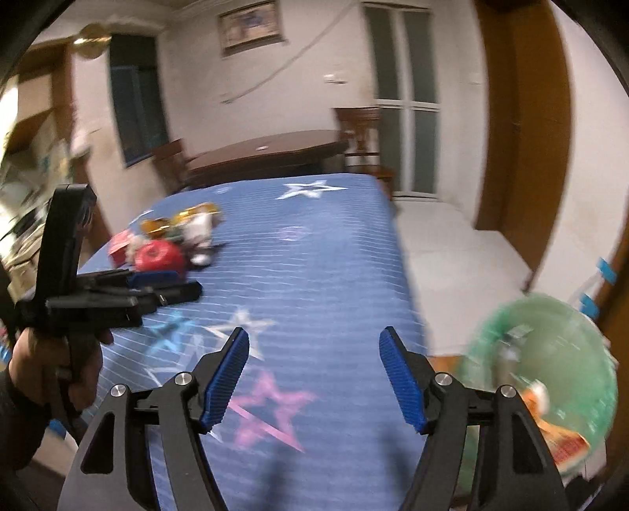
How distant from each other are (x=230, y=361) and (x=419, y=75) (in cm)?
262.4

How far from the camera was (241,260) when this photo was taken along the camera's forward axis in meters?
0.349

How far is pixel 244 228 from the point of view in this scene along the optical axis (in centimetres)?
43.7

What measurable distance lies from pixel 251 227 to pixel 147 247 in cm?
20.3

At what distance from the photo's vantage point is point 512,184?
4.633 feet

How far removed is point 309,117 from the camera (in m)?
1.933

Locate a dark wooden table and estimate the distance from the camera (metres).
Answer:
[271,152], 1.107 metres

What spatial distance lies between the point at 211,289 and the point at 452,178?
2599 mm

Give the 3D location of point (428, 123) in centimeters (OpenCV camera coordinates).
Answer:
(114.1, -141.8, 187.9)

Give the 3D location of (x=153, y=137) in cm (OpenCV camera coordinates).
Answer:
(-151.0, -123.3, 167.9)

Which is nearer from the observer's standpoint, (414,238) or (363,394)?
(363,394)

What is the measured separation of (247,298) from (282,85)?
2.276 metres

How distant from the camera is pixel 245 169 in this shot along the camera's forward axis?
3.694 feet

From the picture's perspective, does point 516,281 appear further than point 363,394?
Yes

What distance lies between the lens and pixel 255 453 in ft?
0.433

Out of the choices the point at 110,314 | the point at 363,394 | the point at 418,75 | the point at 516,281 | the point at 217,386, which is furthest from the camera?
the point at 418,75

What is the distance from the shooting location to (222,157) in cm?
122.5

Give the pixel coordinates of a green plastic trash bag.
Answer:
(546, 365)

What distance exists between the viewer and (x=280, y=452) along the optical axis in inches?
5.27
